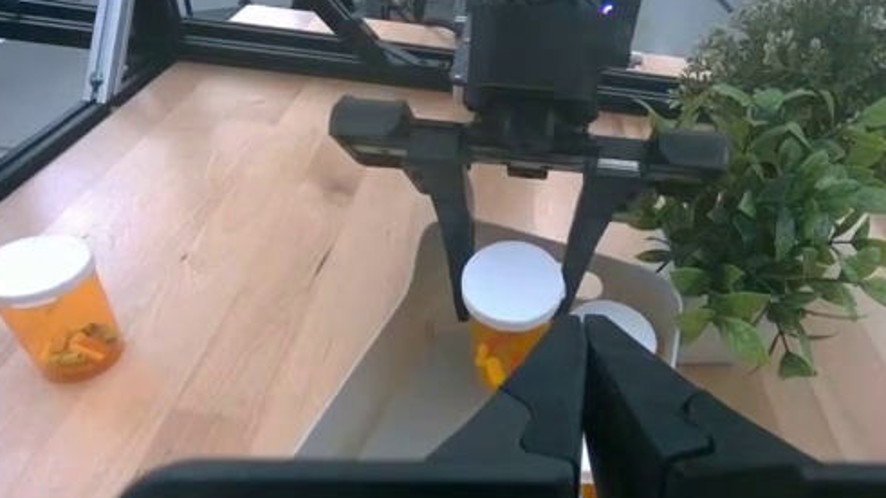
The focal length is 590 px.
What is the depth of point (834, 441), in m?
0.34
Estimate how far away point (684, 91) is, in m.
0.40
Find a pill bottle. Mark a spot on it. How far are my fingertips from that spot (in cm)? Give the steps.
Where the fingertips would meet: at (581, 360), depth ~ 10.9 cm
Pill bottle: at (38, 282), depth ~ 27.6 cm
Ahead = object depth - fingertip depth = 27.6 - 10.9 = 16.7 cm
Right of the fingertips ~ -24.0 cm
Down from the fingertips ~ -0.8 cm
Distance = sqrt(ahead**2 + right**2 + down**2) = sqrt(16.7**2 + (-24.0)**2 + (-0.8)**2) = 29.2 cm
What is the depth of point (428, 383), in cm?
33.7
